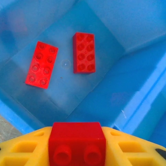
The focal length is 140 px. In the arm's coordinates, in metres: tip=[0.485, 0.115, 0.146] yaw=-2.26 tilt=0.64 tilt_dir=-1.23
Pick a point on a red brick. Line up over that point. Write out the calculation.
Red brick: at (77, 140)
Where the gripper would land: (76, 133)
Offset right in the picture ≈ -0.008 m
Offset up in the picture ≈ 0.004 m
Picture right, in the arm's axes = (cos(yaw), sin(yaw)) = (cos(-2.26), sin(-2.26)) = (-0.636, -0.772)
Picture up, in the arm's axes = (-sin(yaw), cos(yaw)) = (0.772, -0.636)
Move = offset right * picture right + offset up * picture up = -0.008 * (-0.636, -0.772) + 0.004 * (0.772, -0.636) = (0.008, 0.004) m
Goal = tip + move = (0.485, 0.115) + (0.008, 0.004) = (0.493, 0.119) m
Length of the move = sqrt(0.008^2 + 0.004^2) = 0.009 m
Lined up before moving (within 0.02 m)? 0.009 < 0.02, so yes
